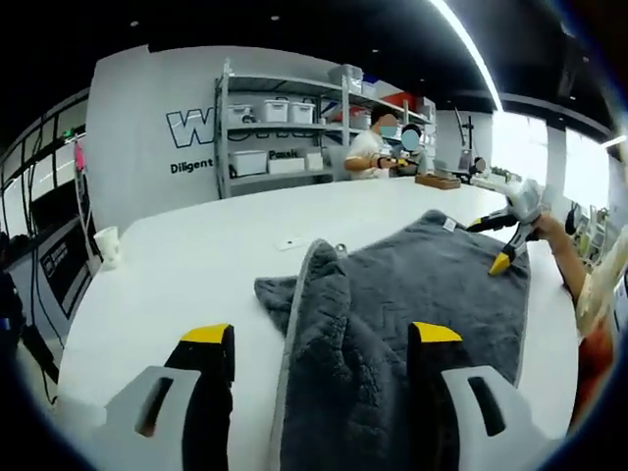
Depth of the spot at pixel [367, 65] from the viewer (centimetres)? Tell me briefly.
The range from the camera to the spot at pixel [367, 65] is 274.2 centimetres.

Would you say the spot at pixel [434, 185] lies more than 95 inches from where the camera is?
no

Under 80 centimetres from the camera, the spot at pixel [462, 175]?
no

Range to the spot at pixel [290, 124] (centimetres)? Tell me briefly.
The spot at pixel [290, 124] appears at a camera distance of 194.5 centimetres.

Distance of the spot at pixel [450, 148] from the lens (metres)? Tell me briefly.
Seen from the camera, the spot at pixel [450, 148] lies at a depth of 4.677 metres.

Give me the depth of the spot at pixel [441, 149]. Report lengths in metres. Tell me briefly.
The range from the camera to the spot at pixel [441, 149] is 4.940 metres.

